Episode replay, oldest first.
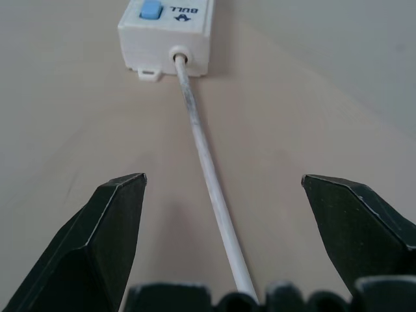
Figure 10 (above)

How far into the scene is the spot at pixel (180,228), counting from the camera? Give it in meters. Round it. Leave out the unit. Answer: 0.13
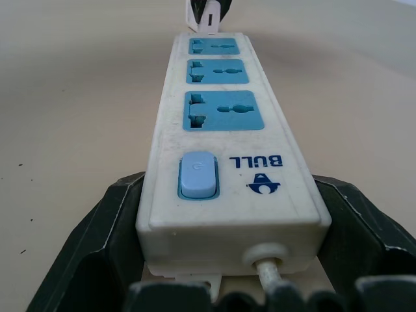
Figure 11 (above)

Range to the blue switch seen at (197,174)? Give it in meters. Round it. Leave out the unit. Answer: 0.08
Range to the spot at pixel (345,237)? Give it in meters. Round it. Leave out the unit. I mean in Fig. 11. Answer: 0.07
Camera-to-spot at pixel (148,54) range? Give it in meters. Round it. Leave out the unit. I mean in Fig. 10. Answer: 0.18
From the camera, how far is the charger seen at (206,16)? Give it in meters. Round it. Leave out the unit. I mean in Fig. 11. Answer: 0.23
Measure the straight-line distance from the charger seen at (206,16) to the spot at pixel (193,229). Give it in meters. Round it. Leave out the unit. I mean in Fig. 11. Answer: 0.22
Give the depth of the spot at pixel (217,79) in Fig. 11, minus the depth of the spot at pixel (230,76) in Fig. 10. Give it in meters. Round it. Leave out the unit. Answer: -0.07
